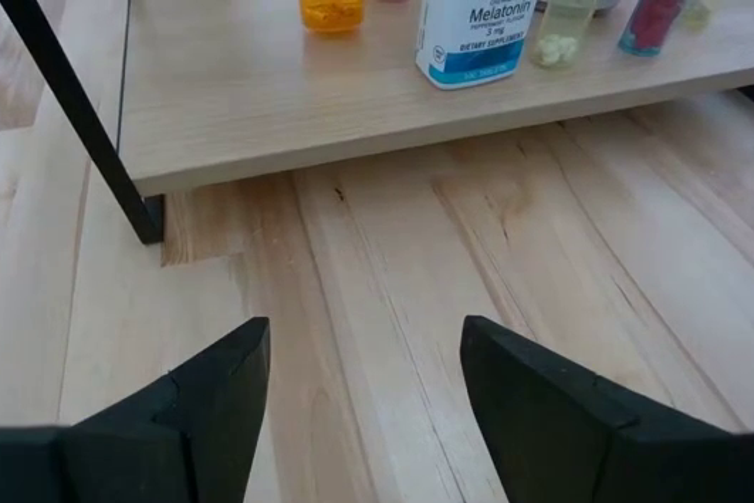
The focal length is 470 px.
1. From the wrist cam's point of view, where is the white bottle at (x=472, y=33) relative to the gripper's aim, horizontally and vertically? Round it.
6cm right, 8cm up.
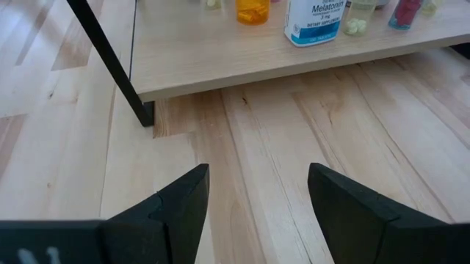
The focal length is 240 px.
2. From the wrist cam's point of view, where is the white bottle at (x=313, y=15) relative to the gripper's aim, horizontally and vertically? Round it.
6cm right, 8cm up.
